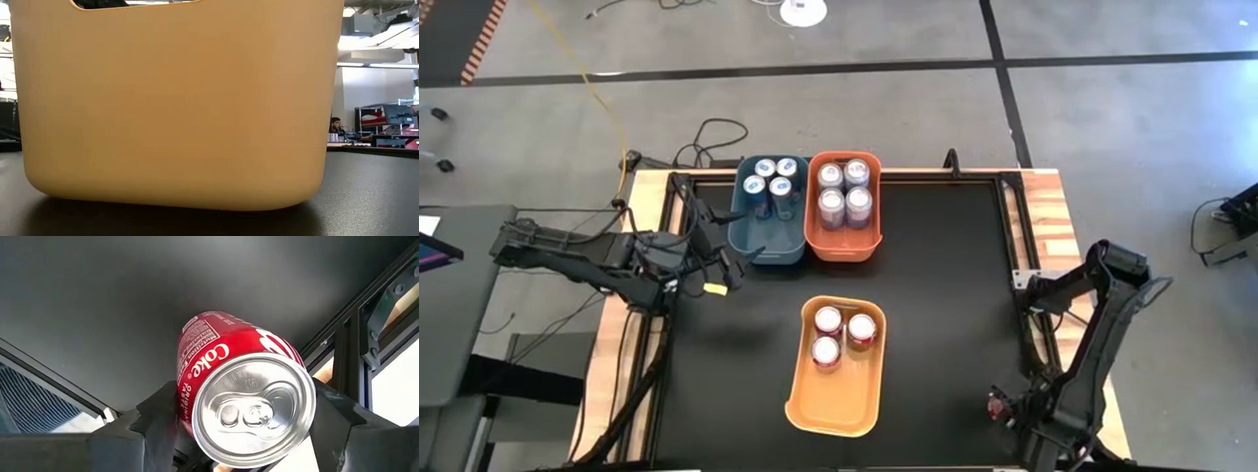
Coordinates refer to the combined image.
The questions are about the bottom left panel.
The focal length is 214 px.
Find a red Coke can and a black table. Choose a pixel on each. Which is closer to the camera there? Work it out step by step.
Red Coke can: at (245, 383), depth ~ 8.0 cm
Black table: at (97, 288), depth ~ 17.7 cm
Depths: 8.0 < 17.7
Closer to the camera: red Coke can
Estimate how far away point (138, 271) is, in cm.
17.7
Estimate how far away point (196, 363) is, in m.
0.09
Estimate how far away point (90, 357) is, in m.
0.20
